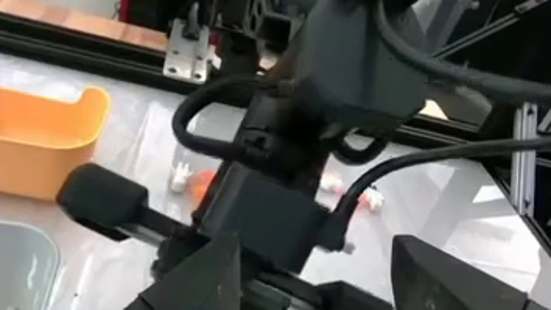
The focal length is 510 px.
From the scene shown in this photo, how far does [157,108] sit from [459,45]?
359 mm

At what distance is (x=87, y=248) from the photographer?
1.182 feet

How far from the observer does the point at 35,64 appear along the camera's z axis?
1.795ft

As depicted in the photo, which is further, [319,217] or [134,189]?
[134,189]

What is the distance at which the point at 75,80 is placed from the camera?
54.6 cm

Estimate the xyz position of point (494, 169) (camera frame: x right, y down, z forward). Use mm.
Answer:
(292, 19, 674)

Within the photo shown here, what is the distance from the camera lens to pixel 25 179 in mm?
366

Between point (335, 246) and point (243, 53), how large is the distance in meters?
0.428

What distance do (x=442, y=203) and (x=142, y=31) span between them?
17.62 inches

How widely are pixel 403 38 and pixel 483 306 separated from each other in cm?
16.9

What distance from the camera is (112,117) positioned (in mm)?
508

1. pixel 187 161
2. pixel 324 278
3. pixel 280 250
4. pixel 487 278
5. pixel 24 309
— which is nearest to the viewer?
pixel 487 278

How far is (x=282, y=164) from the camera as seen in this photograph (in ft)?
0.840

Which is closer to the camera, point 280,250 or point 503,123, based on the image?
point 280,250

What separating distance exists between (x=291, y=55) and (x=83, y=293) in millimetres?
211

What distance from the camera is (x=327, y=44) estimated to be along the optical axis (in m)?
0.217

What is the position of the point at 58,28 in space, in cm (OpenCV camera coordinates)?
(-25.8, -15.0, 59.9)

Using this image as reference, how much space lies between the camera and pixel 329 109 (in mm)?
219

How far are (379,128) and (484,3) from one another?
3389 millimetres

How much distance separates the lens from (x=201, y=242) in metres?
0.248

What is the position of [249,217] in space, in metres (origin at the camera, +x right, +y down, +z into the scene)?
(-0.011, 0.026, 0.211)

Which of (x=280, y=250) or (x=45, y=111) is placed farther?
(x=45, y=111)

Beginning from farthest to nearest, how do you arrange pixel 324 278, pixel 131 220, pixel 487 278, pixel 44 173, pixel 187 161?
pixel 187 161, pixel 324 278, pixel 44 173, pixel 131 220, pixel 487 278
